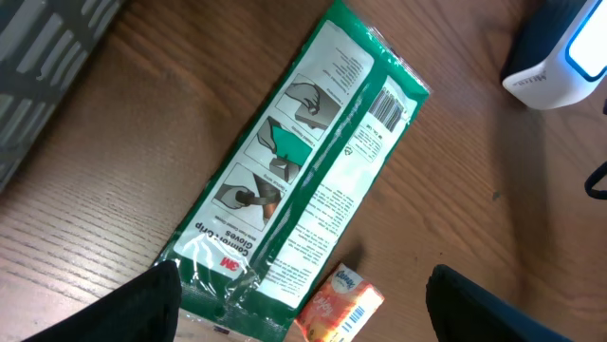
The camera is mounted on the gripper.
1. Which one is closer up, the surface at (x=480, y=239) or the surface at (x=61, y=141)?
The surface at (x=61, y=141)
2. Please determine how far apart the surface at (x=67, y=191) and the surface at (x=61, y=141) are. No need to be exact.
Around 37 millimeters
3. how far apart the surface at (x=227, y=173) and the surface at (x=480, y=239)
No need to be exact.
Around 333 millimeters
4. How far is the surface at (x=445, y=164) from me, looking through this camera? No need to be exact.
Around 361 millimeters
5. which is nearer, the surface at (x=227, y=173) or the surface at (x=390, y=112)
The surface at (x=227, y=173)
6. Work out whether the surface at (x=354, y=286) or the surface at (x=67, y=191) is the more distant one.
The surface at (x=354, y=286)
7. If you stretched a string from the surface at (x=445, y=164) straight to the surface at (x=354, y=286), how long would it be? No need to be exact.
Around 184 millimeters
